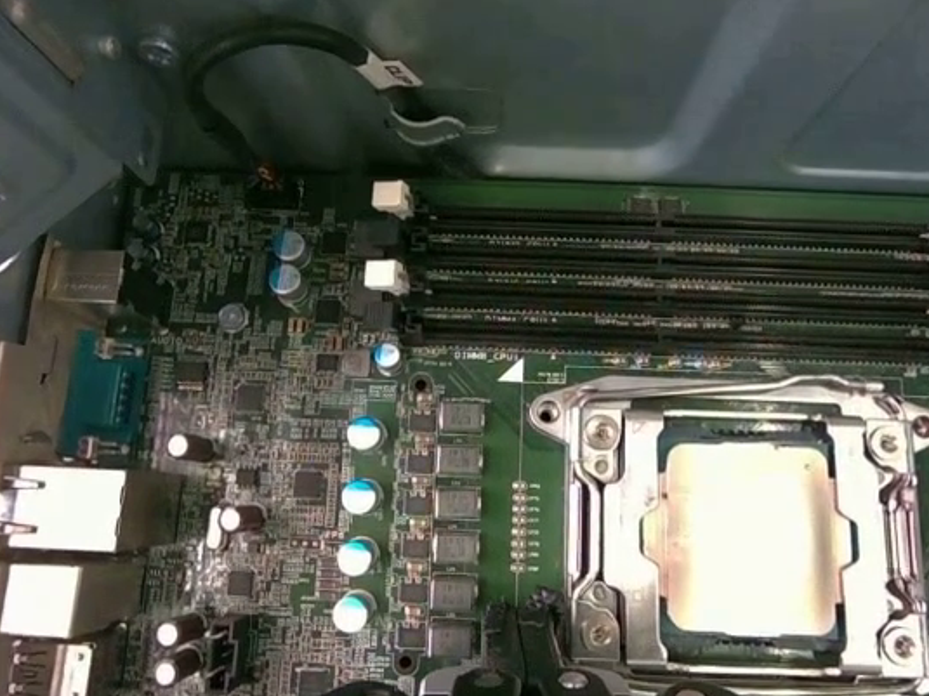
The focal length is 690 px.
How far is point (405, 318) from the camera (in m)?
0.167
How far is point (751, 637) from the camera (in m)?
0.157
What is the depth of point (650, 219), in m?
0.183
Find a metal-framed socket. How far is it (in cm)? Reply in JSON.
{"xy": [594, 521], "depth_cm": 16.4}
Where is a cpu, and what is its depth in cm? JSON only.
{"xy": [751, 530], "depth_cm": 16.0}
